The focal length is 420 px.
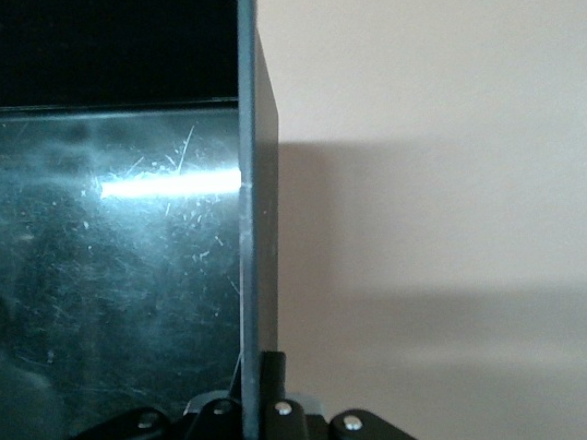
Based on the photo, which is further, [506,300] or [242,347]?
[506,300]

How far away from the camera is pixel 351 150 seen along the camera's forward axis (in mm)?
266

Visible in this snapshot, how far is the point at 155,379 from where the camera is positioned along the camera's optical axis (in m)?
0.214

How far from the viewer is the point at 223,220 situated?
0.707 ft

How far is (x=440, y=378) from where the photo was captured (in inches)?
9.90

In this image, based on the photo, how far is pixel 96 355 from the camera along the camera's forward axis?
0.217 m

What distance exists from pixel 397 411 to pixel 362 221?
0.117 metres

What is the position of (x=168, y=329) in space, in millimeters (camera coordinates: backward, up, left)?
(-215, -56, 64)

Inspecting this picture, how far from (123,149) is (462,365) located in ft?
0.747

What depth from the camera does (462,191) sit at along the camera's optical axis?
0.255 meters

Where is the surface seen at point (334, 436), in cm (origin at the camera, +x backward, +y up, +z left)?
(-10.7, -5.6, -1.0)

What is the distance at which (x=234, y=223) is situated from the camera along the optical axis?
0.215 meters

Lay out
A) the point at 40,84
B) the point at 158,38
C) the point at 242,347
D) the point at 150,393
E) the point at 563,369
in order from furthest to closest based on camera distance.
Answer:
the point at 563,369 → the point at 150,393 → the point at 40,84 → the point at 158,38 → the point at 242,347

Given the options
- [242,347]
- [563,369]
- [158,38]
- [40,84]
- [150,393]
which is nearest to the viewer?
[242,347]

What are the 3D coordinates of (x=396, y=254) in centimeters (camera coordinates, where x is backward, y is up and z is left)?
(-25.9, -2.1, -6.3)

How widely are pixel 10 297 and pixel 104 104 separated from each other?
114 mm

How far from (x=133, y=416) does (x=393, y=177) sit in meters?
0.199

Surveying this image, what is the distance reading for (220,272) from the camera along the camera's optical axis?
0.705 ft

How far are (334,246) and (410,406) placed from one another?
0.107 meters

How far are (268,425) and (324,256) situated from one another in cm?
16.1

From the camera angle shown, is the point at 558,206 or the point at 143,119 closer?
the point at 143,119

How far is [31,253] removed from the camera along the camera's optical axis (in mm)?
221
